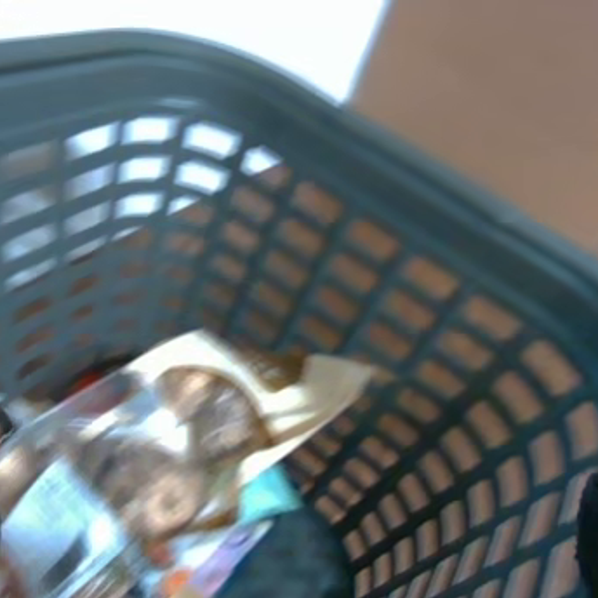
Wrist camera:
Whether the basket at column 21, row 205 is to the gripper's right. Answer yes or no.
no
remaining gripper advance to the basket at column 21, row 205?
around 18.9 cm
